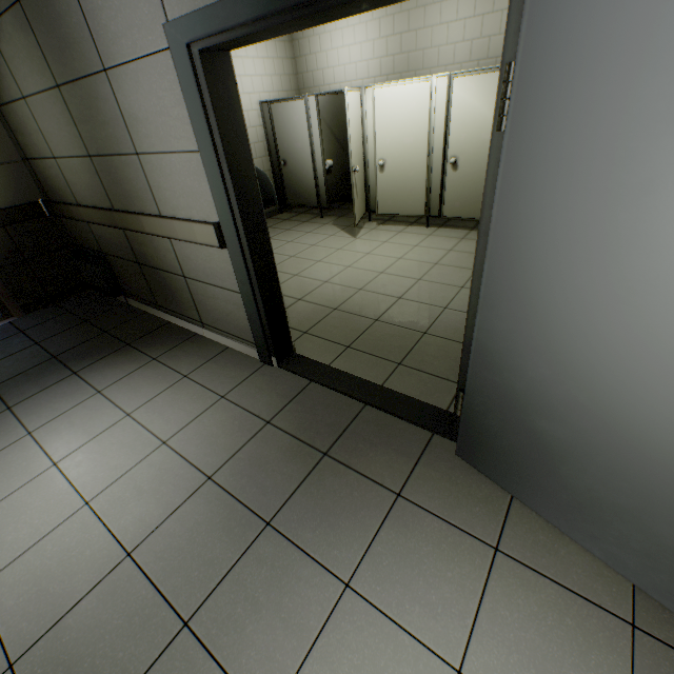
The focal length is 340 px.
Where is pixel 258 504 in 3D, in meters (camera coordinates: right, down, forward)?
(-0.43, 0.93, 1.86)

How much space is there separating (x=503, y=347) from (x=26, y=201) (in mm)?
5320

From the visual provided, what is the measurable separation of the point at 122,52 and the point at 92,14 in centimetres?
28

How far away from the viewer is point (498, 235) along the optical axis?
3.98 feet

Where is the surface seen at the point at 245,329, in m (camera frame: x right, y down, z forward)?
(-0.78, -0.07, 2.87)

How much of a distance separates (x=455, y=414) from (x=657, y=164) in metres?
1.42

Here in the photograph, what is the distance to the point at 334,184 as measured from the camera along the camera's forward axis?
6629 millimetres

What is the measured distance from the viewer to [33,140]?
135 inches

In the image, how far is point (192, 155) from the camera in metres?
2.14

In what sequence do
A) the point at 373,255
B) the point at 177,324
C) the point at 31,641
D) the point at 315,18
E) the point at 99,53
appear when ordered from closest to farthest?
the point at 315,18, the point at 31,641, the point at 99,53, the point at 177,324, the point at 373,255

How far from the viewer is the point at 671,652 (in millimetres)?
1233

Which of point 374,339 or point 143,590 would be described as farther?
point 374,339

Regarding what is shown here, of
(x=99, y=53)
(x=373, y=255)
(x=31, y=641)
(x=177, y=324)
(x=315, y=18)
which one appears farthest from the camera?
(x=373, y=255)

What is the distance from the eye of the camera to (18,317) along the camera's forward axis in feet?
13.7

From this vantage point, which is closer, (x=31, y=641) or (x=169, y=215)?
(x=31, y=641)

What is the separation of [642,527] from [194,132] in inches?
111

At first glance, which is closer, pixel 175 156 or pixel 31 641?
pixel 31 641

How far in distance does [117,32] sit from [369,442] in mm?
2870

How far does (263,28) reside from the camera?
144cm

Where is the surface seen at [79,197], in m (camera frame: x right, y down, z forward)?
(-2.65, -1.44, 3.47)

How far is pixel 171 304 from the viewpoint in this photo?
3516 mm

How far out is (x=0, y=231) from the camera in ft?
12.7

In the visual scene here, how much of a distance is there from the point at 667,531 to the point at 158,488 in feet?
7.81
